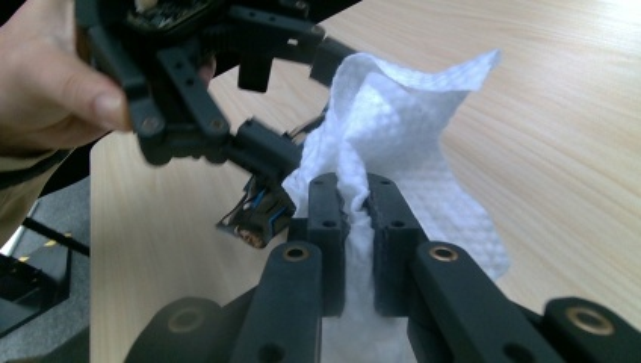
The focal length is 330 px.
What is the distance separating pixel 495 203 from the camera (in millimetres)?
232

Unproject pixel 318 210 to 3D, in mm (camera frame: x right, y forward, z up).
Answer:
(0, 80, -7)

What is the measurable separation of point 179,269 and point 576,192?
0.987ft

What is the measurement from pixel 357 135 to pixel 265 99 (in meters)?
0.33

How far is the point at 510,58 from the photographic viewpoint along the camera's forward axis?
0.33 m

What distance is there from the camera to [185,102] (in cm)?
12.6

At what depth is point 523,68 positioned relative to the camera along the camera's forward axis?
314 millimetres

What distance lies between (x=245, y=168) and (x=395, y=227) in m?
0.08

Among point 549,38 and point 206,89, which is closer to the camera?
point 206,89

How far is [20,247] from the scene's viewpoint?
1.47 metres

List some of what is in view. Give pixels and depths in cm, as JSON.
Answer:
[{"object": "white wet wipe", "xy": [393, 142], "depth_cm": 9.9}]

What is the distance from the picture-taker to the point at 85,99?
12.6 centimetres

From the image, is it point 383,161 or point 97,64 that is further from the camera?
point 97,64

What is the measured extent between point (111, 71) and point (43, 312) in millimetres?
1472

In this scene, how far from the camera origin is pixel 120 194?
1.170 ft

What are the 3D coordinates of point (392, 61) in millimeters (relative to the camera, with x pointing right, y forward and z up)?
(84, 382, 140)

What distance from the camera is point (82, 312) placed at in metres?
1.13

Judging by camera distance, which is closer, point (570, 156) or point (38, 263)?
point (570, 156)
